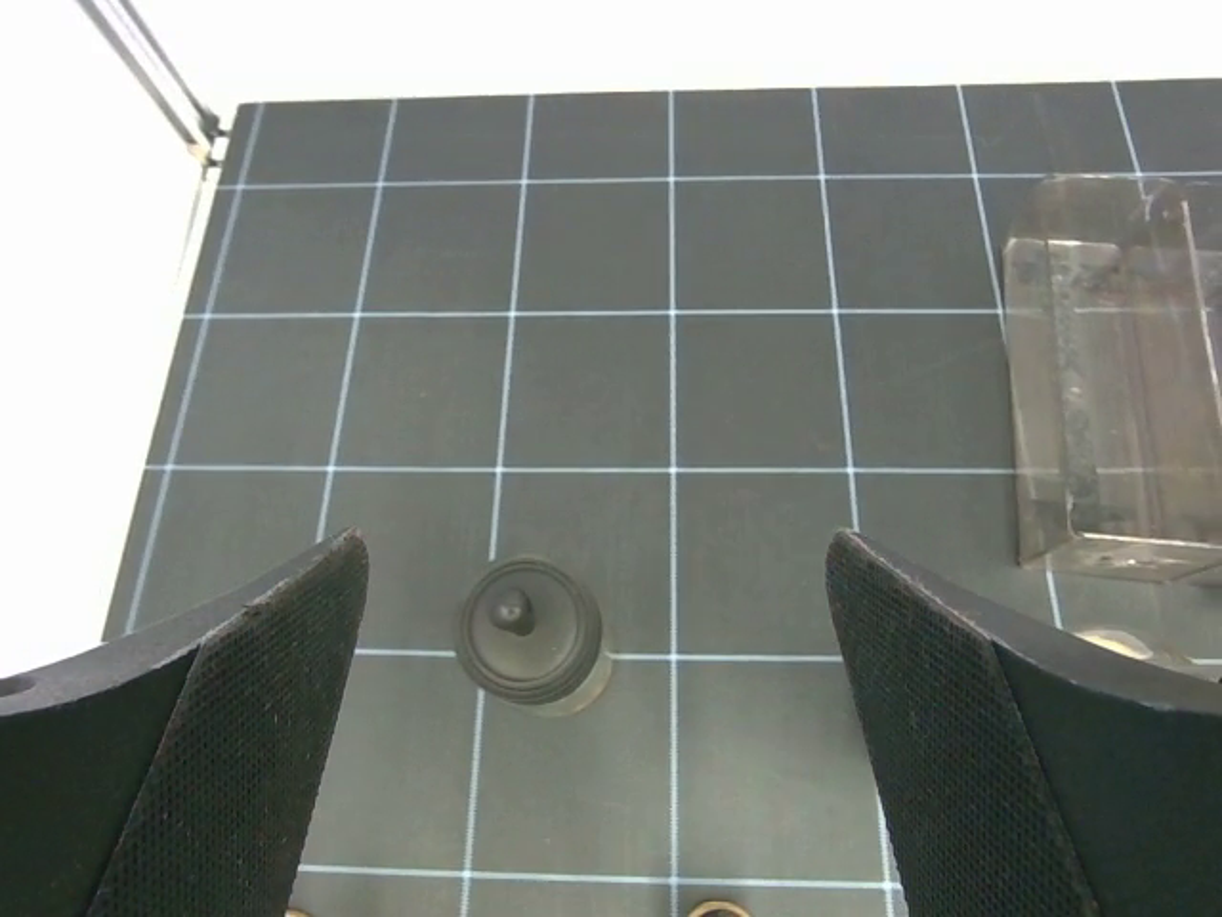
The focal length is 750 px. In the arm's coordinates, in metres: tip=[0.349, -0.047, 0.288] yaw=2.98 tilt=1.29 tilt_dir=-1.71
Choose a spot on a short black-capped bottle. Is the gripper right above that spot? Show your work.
Short black-capped bottle: pixel (531, 629)
Going straight down, the gripper lands at: (626, 703)
Gap right in the image ~ -0.035 m
Gap up in the image ~ 0.017 m
Image right, in the arm's axes = (cos(yaw), sin(yaw)) = (cos(2.98), sin(2.98)) = (-0.987, 0.161)
Image up, in the arm's axes = (-sin(yaw), cos(yaw)) = (-0.161, -0.987)
Move = gap right * image right + gap up * image up = -0.035 * (-0.987, 0.161) + 0.017 * (-0.161, -0.987) = (0.032, -0.022) m
New position = tip + move = (0.349, -0.047) + (0.032, -0.022) = (0.381, -0.069) m
Distance to move = sqrt(0.032**2 + (-0.022)**2) = 0.039 m
Lined up (within 0.02 m)? 0.039 >= 0.02, so no
